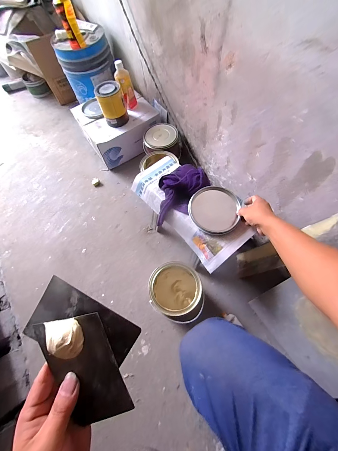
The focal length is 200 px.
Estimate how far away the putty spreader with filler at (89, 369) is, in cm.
23.2
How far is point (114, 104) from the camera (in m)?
0.852
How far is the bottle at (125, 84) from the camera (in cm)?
92.4
